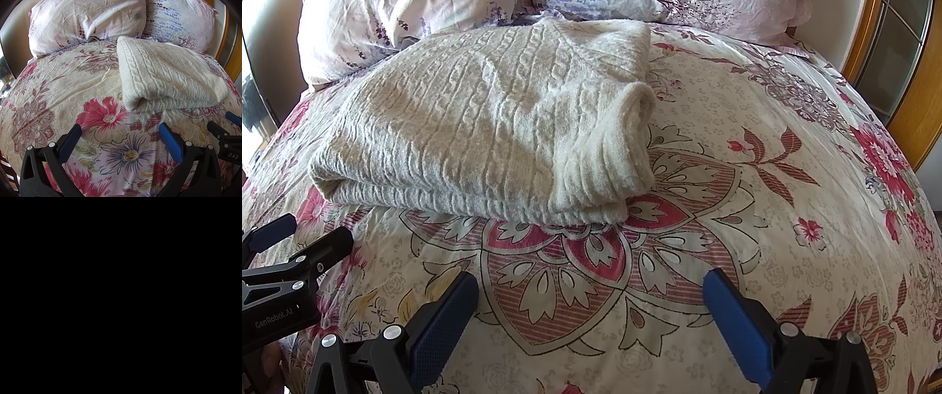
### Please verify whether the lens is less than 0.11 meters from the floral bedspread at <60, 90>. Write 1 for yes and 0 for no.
0

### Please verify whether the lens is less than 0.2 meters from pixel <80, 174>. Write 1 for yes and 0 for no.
1

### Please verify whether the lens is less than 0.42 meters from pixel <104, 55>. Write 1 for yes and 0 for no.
1

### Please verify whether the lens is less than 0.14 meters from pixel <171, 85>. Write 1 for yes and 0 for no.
1

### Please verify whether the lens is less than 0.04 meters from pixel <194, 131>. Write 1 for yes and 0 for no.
0

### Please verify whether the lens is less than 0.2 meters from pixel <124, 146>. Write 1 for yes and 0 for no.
1

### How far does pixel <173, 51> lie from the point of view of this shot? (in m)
0.150 meters

